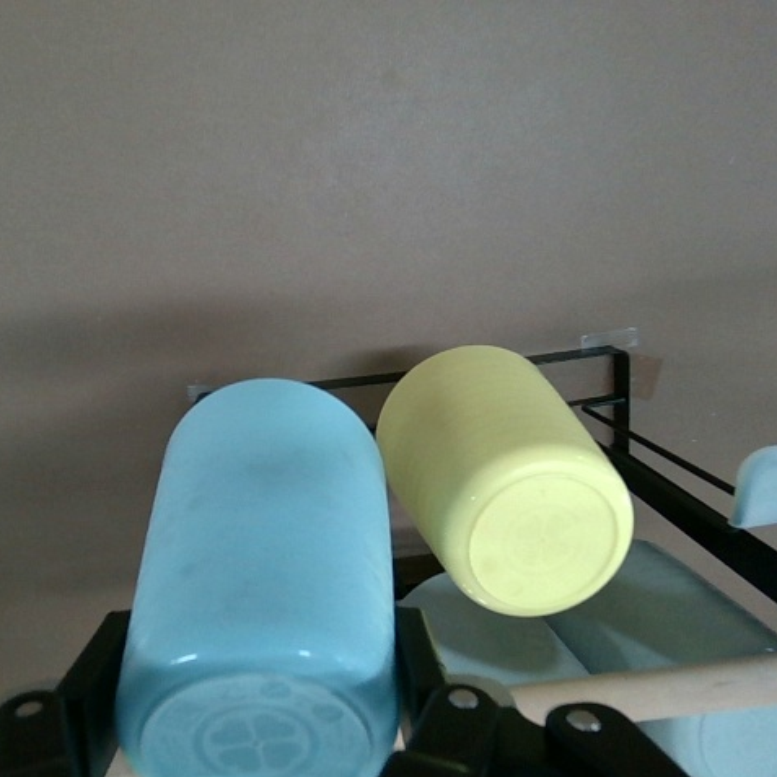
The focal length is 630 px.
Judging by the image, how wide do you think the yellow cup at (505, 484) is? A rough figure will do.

roughly 59 mm

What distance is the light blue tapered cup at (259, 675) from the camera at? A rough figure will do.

roughly 116 mm

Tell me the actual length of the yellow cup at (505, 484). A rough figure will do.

roughly 97 mm

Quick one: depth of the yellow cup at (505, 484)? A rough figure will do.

roughly 175 mm

